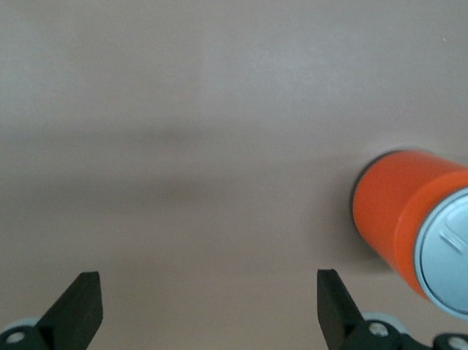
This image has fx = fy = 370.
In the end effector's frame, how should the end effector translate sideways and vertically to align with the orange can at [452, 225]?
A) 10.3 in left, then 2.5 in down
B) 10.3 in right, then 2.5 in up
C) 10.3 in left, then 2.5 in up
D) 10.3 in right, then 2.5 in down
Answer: D
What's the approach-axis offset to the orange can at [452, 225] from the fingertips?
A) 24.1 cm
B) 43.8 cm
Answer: A
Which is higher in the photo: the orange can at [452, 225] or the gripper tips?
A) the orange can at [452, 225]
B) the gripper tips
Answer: A
